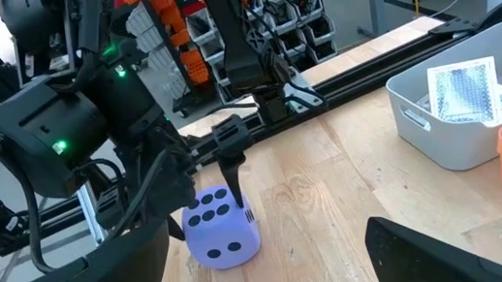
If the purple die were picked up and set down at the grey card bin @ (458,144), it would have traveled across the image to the right.
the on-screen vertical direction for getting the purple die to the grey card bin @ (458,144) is up
